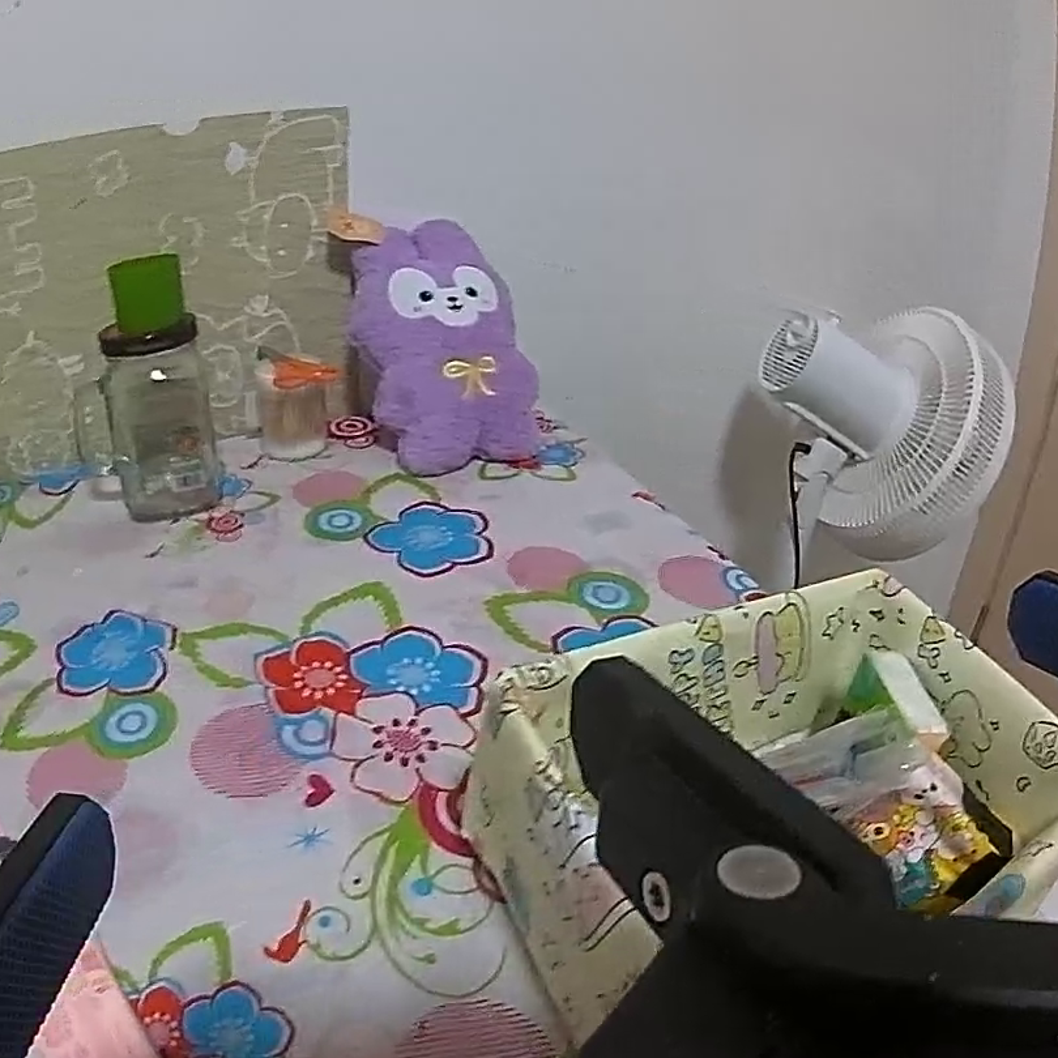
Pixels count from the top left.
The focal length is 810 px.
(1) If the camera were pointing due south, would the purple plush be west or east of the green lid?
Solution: west
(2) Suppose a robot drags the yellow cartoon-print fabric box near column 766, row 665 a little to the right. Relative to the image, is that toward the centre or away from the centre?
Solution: away from the centre
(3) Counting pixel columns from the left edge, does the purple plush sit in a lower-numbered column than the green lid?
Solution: no
